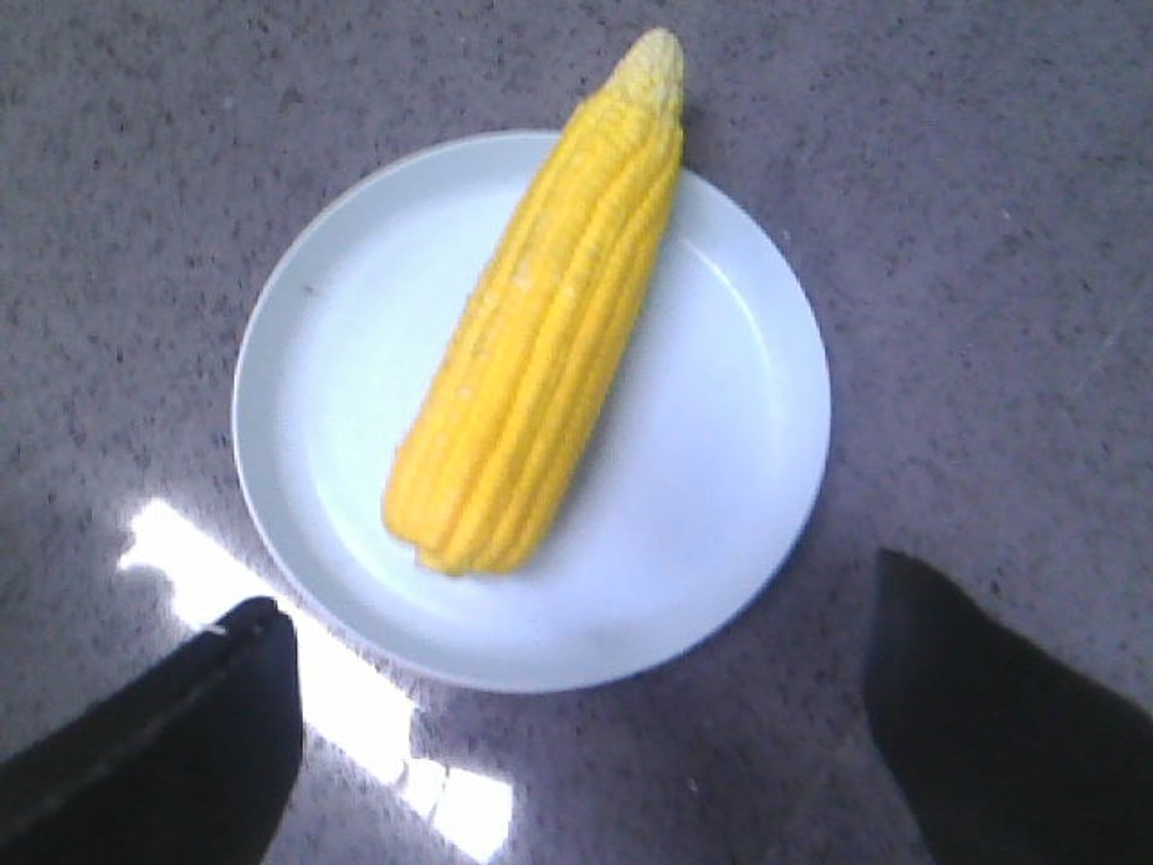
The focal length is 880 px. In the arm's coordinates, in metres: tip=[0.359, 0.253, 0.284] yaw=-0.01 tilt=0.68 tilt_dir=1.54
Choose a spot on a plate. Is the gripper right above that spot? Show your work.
Plate: at (690, 500)
Where the gripper would land: (585, 686)
Offset right in the image ≈ 0.035 m
Offset up in the image ≈ 0.056 m
Image right, in the arm's axes = (cos(yaw), sin(yaw)) = (cos(-0.01), sin(-0.01)) = (1.000, -0.010)
Image up, in the arm's axes = (-sin(yaw), cos(yaw)) = (0.010, 1.000)
Move = offset right × image right + offset up × image up = 0.035 × (1.000, -0.010) + 0.056 × (0.010, 1.000) = (0.036, 0.056) m
New position = tip + move = (0.359, 0.253) + (0.036, 0.056) = (0.395, 0.309) m
Distance to move = √(0.036² + 0.056²) = 0.067 m
Lined up (within 0.02 m)? 0.067 ≥ 0.02, so no
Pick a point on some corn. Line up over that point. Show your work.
Corn: at (487, 460)
Where the gripper would land: (585, 686)
Offset right in the image ≈ -0.026 m
Offset up in the image ≈ 0.058 m
Image right, in the arm's axes = (cos(yaw), sin(yaw)) = (cos(-0.01), sin(-0.01)) = (1.000, -0.010)
Image up, in the arm's axes = (-sin(yaw), cos(yaw)) = (0.010, 1.000)
Move = offset right × image right + offset up × image up = -0.026 × (1.000, -0.010) + 0.058 × (0.010, 1.000) = (-0.025, 0.058) m
New position = tip + move = (0.359, 0.253) + (-0.025, 0.058) = (0.334, 0.311) m
Distance to move = √((-0.025)² + 0.058²) = 0.063 m
Already lined up (within 0.02 m)? 0.063 ≥ 0.02, so no
